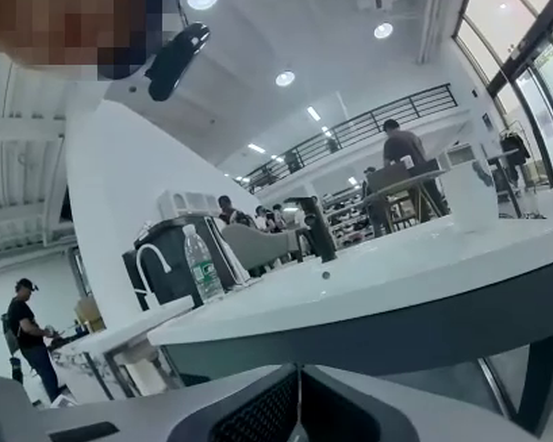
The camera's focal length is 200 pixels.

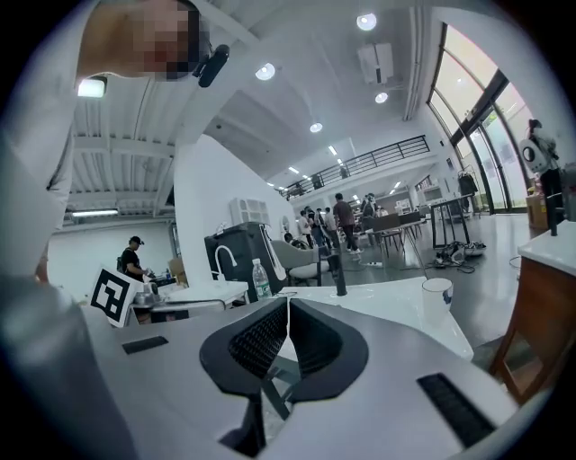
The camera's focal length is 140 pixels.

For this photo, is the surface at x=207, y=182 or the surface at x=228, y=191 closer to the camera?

surface at x=207, y=182

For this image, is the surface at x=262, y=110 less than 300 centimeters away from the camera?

No

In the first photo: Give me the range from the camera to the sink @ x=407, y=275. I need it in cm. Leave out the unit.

15.3

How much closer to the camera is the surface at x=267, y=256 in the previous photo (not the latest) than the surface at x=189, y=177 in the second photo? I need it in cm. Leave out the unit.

33.0

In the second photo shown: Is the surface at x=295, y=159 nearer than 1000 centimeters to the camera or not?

Yes

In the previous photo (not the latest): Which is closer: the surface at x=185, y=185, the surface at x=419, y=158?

surface at x=419, y=158

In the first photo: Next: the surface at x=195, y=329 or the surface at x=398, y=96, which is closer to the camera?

surface at x=195, y=329

